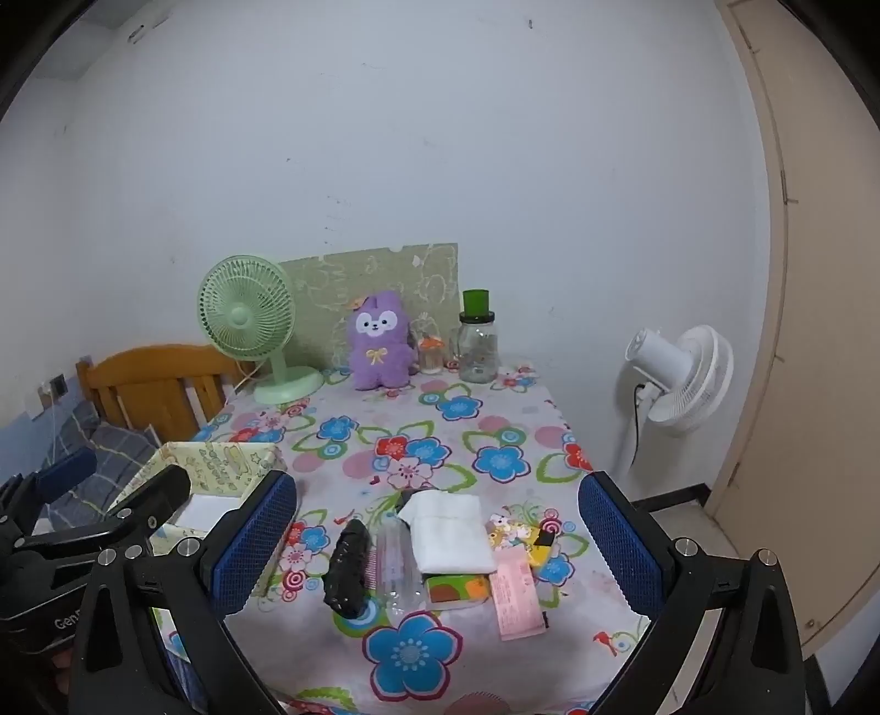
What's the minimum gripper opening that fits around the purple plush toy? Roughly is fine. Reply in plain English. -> About 12 cm across.
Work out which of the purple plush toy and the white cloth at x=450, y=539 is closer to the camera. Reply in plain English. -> Closer: the white cloth
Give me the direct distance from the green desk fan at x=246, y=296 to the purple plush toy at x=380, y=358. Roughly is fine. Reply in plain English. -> Roughly 29 cm in a straight line.
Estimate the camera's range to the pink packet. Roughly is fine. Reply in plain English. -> Roughly 24 cm from the viewpoint.
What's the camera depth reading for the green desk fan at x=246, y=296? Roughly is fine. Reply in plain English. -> Roughly 53 cm from the viewpoint.
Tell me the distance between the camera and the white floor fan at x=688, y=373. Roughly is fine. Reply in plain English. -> I'd say 61 cm.
